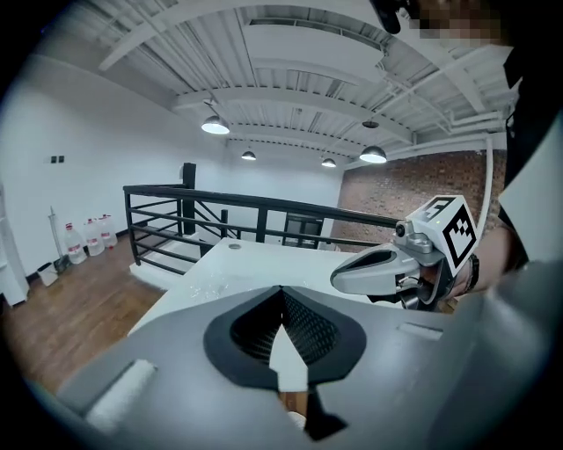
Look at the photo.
Which is farther away in this picture, the point at (397, 267) or the table at (237, 263)? Return JSON.
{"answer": "table at (237, 263)"}
Which is farther away in this picture, the point at (313, 165) or the point at (273, 272)? Return JSON.
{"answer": "point at (313, 165)"}
Which is farther away in this picture, the point at (386, 118) or the point at (332, 155)? Return JSON.
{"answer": "point at (332, 155)"}
Which is farther away in this picture, the point at (339, 211) or the point at (245, 164)? Return JSON.
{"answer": "point at (245, 164)"}
Please determine how far apart the table at (237, 263) and the point at (273, 272) are. Report lengths in centimetres. Return JSON.
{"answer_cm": 15}
